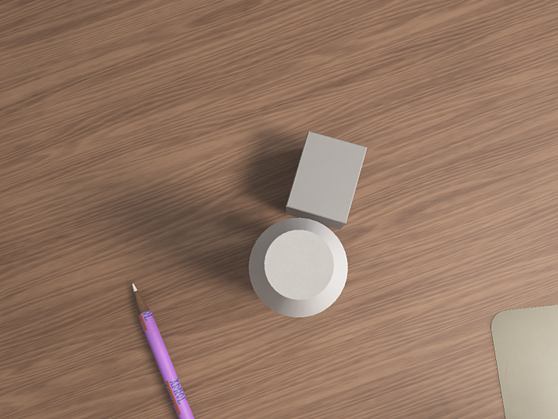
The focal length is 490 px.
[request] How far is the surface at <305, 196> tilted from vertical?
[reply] 90°
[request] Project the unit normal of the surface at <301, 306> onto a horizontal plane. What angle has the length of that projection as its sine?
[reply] 66°
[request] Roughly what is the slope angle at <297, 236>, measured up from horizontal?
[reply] 0°
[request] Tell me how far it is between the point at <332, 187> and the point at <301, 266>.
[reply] 4.5 inches
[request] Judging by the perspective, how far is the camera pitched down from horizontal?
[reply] 82°
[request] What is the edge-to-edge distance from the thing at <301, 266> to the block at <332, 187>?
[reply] 0.4 inches
